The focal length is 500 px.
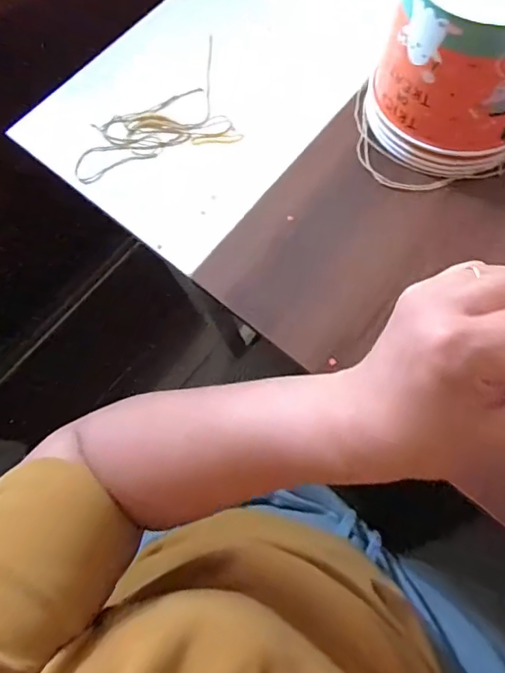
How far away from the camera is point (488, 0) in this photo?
0.316 meters

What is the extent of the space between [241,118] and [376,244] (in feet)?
0.673

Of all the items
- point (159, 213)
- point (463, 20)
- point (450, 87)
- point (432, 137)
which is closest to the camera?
point (463, 20)

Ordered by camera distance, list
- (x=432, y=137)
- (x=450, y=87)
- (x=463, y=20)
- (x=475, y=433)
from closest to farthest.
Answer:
1. (x=475, y=433)
2. (x=463, y=20)
3. (x=450, y=87)
4. (x=432, y=137)

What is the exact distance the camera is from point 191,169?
1.633 feet

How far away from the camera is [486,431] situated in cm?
21.4

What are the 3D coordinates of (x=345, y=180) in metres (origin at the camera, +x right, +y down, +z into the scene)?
(0.092, -0.159, 0.472)

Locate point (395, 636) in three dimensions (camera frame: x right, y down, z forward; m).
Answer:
(0.107, 0.211, 0.437)

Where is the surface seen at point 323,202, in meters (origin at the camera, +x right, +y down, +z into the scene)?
(0.068, -0.135, 0.468)

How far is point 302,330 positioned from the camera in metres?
0.438

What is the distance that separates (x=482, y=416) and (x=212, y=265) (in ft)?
0.990

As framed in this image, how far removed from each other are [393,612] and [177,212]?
1.266 ft

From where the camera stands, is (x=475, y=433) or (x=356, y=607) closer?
(x=475, y=433)

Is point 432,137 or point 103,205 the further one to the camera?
point 103,205

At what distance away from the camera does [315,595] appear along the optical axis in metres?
0.431

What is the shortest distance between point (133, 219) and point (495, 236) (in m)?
0.345

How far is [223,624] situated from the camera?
28.1 centimetres

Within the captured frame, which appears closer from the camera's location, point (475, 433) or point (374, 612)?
point (475, 433)

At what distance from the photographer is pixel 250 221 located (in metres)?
0.476

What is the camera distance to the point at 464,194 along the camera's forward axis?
18.32 inches

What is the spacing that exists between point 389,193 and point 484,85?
13.1 cm

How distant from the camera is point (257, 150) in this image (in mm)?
492

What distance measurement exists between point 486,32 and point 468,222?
181 millimetres
